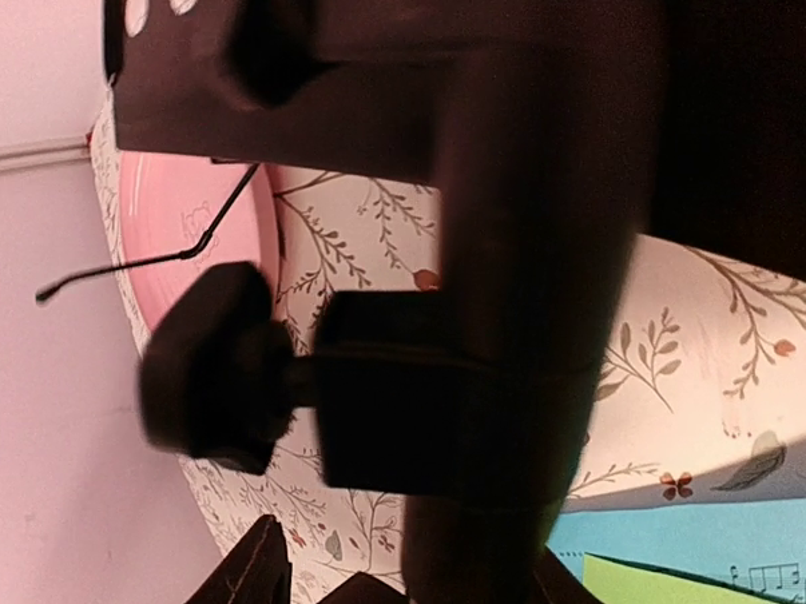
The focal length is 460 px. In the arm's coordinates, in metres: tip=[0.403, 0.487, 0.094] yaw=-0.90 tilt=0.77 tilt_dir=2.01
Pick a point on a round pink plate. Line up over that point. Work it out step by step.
Round pink plate: at (171, 194)
Where the gripper would land: (543, 401)
Gap right in the picture ≈ -0.267 m
Gap up in the picture ≈ 0.071 m
Picture right, in the arm's axes = (cos(yaw), sin(yaw)) = (cos(-0.90), sin(-0.90)) = (0.622, -0.783)
Picture up, in the arm's axes = (-sin(yaw), cos(yaw)) = (0.783, 0.622)
Move = gap right × picture right + gap up × picture up = -0.267 × (0.622, -0.783) + 0.071 × (0.783, 0.622) = (-0.110, 0.253) m
Target = tip + move = (0.403, 0.487) + (-0.110, 0.253) = (0.293, 0.740) m
Length of the move = √((-0.110)² + 0.253²) = 0.276 m
Lined up to begin with (within 0.02 m)? 0.276 ≥ 0.02, so no
